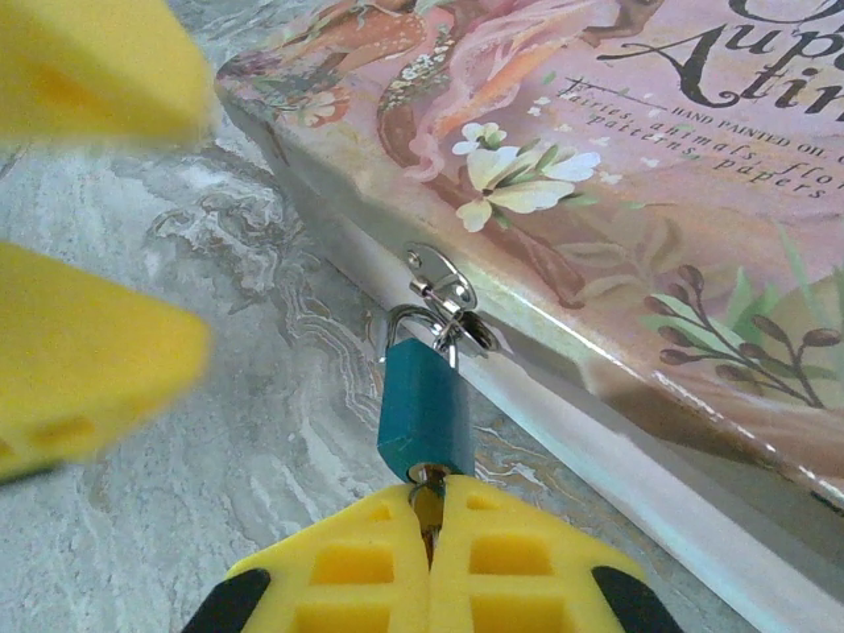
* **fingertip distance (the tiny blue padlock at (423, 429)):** 16 mm
